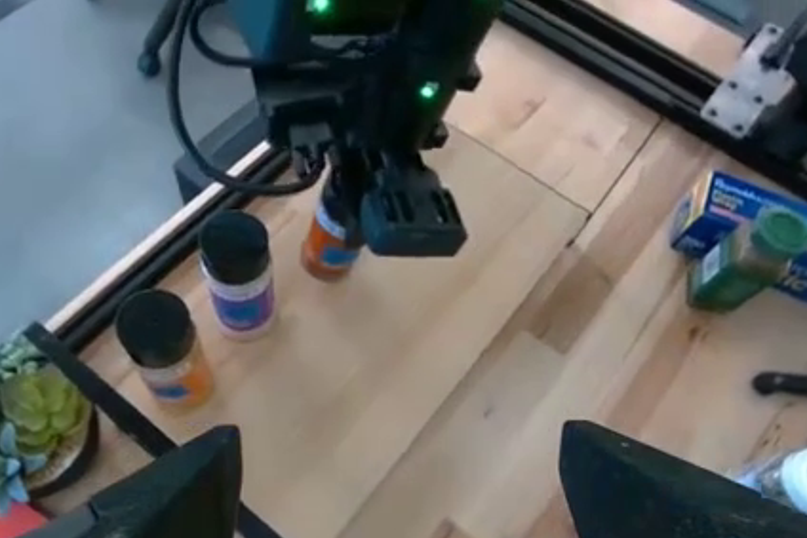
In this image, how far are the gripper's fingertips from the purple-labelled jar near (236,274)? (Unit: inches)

11.8

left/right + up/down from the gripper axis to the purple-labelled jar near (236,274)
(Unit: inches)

left 3.0, down 1.5

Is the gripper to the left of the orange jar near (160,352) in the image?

nope

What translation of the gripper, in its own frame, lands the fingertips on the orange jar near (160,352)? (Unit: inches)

left 4.6, down 2.9, forward 9.6

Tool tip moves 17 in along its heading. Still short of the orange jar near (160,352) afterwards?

nope

